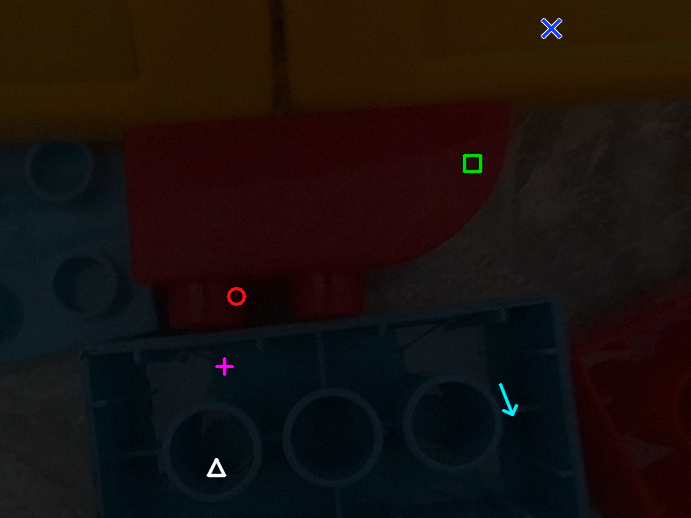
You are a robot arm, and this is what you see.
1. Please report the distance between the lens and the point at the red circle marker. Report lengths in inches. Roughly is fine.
3 inches.
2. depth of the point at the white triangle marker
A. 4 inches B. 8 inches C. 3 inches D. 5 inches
A
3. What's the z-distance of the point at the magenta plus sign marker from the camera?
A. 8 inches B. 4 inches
B
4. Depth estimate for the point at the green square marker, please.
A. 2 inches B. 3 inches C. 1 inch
B
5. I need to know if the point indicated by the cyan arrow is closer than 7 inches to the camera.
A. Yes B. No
A
